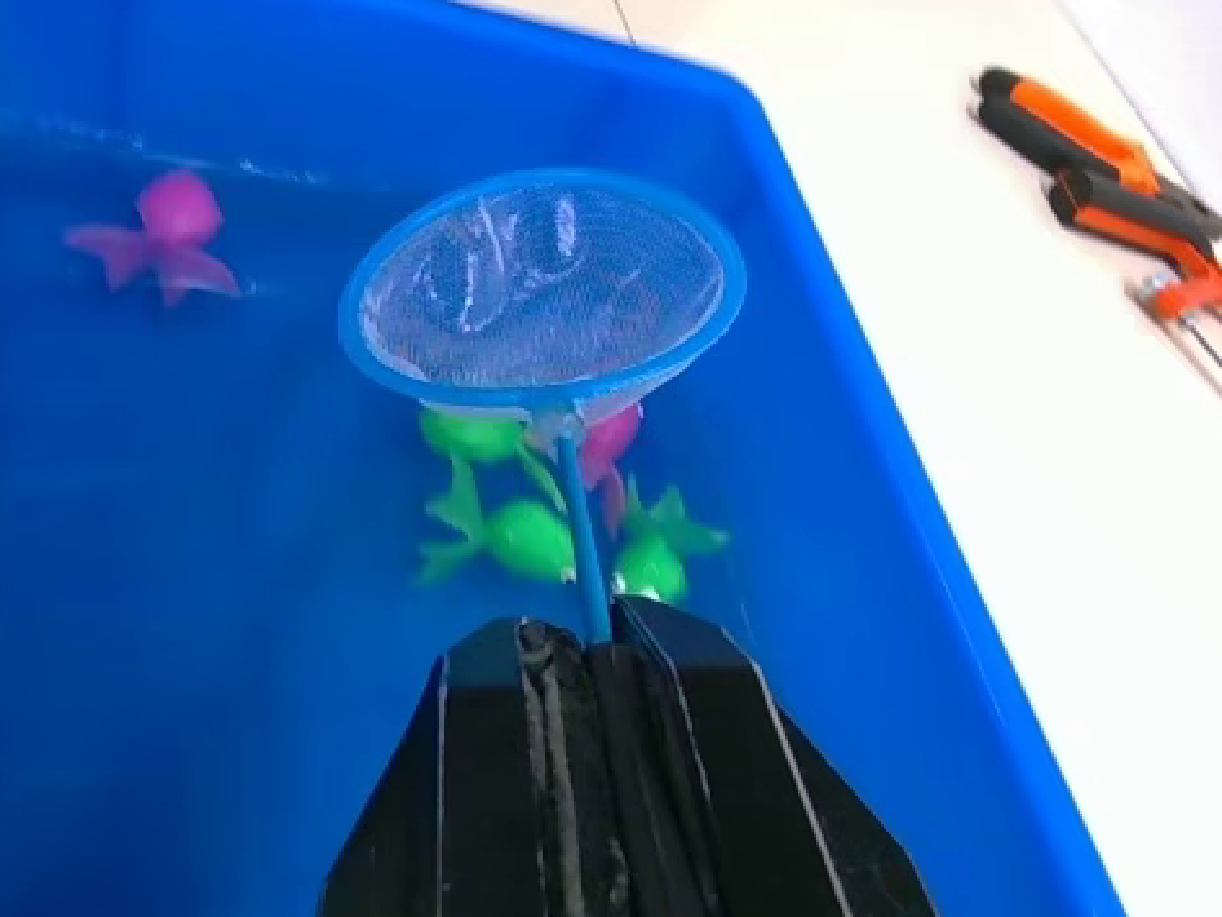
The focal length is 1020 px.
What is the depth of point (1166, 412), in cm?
44.1
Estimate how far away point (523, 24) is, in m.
0.22
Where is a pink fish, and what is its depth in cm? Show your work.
Location: (179, 207)
Edge pixels: (109, 287), (220, 223)
Span in pixels = sqrt((220 - 109)^2 + (287 - 223)^2) = 128 px
Real span ≈ 2.8 cm
Depth = focal length * real span / span in pixels = 1020 * 2.8 / 128 = 22.3 cm
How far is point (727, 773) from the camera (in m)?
0.06
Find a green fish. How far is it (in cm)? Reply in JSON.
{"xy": [523, 535], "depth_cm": 22.1}
